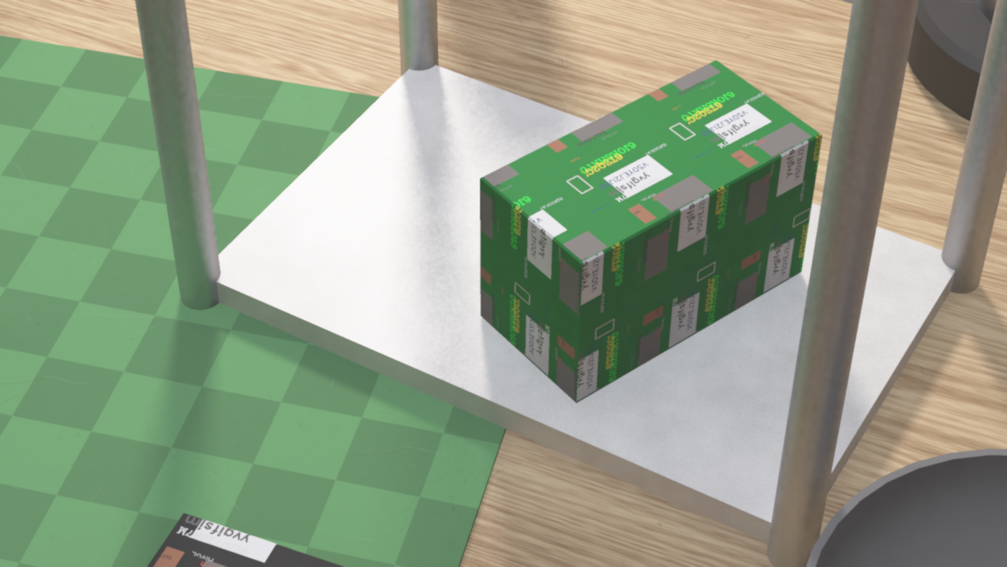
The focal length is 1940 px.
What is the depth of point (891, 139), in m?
0.571
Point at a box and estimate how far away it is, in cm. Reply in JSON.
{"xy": [645, 227], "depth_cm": 71.3}
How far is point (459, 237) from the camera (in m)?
0.820
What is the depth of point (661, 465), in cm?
72.8
